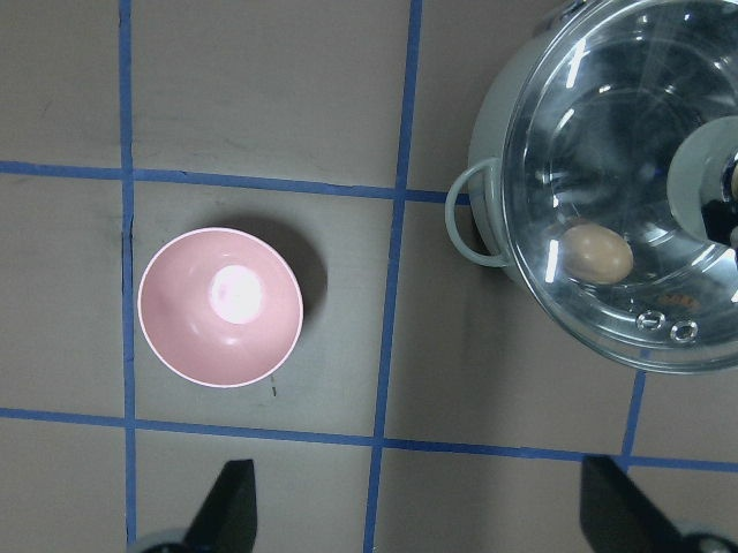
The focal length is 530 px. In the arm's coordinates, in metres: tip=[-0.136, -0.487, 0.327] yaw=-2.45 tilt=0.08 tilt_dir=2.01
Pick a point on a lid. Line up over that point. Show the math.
Lid: at (620, 154)
Where the gripper would land: (393, 275)
Gap right in the image ≈ 0.171 m
Gap up in the image ≈ 0.103 m
Image right, in the arm's axes = (cos(yaw), sin(yaw)) = (cos(-2.45), sin(-2.45)) = (-0.770, -0.638)
Image up, in the arm's axes = (-sin(yaw), cos(yaw)) = (0.638, -0.770)
Move = gap right × image right + gap up × image up = 0.171 × (-0.770, -0.638) + 0.103 × (0.638, -0.770) = (-0.066, -0.188) m
New position = tip + move = (-0.136, -0.487) + (-0.066, -0.188) = (-0.202, -0.675) m
Length of the move = √((-0.066)² + (-0.188)²) = 0.199 m
Lined up already (within 0.02 m)? 0.199 ≥ 0.02, so no
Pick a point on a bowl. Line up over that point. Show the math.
Bowl: at (219, 294)
Where the gripper would land: (393, 275)
Gap right in the image ≈ -0.157 m
Gap up in the image ≈ -0.015 m
Image right, in the arm's axes = (cos(yaw), sin(yaw)) = (cos(-2.45), sin(-2.45)) = (-0.770, -0.638)
Image up, in the arm's axes = (-sin(yaw), cos(yaw)) = (0.638, -0.770)
Move = gap right × image right + gap up × image up = -0.157 × (-0.770, -0.638) + (-0.015) × (0.638, -0.770) = (0.111, 0.112) m
New position = tip + move = (-0.136, -0.487) + (0.111, 0.112) = (-0.025, -0.375) m
Length of the move = √(0.111² + 0.112²) = 0.158 m
Lined up already (within 0.02 m)? 0.158 ≥ 0.02, so no
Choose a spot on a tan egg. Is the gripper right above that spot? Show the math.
Tan egg: at (595, 254)
Where the gripper would land: (393, 275)
Gap right in the image ≈ 0.149 m
Gap up in the image ≈ 0.030 m
Image right, in the arm's axes = (cos(yaw), sin(yaw)) = (cos(-2.45), sin(-2.45)) = (-0.770, -0.638)
Image up, in the arm's axes = (-sin(yaw), cos(yaw)) = (0.638, -0.770)
Move = gap right × image right + gap up × image up = 0.149 × (-0.770, -0.638) + 0.030 × (0.638, -0.770) = (-0.096, -0.118) m
New position = tip + move = (-0.136, -0.487) + (-0.096, -0.118) = (-0.232, -0.605) m
Length of the move = √((-0.096)² + (-0.118)²) = 0.152 m
Lined up (within 0.02 m)? 0.152 ≥ 0.02, so no
